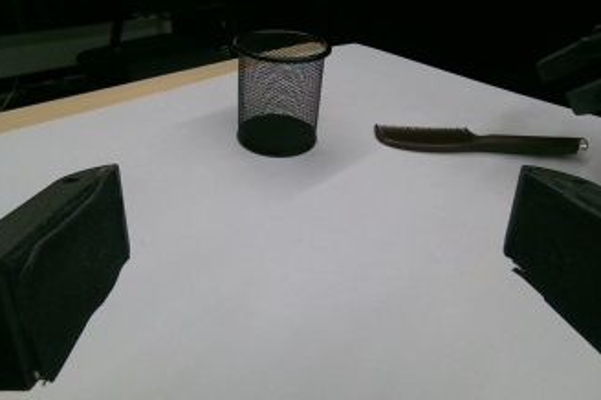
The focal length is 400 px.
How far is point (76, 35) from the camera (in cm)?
152.9
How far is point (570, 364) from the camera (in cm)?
22.6
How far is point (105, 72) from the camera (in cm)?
114.4
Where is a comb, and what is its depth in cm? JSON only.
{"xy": [451, 140], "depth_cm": 42.1}
